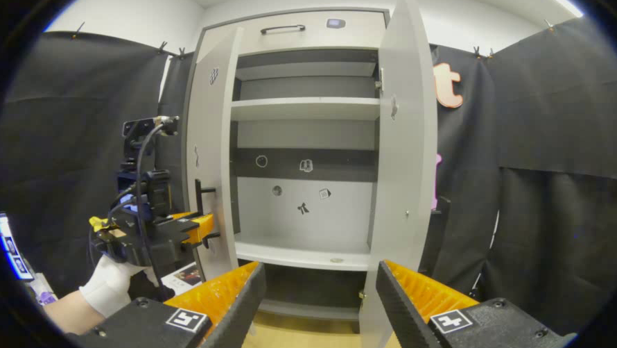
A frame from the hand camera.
cabinet position in the image:
(304, 154)
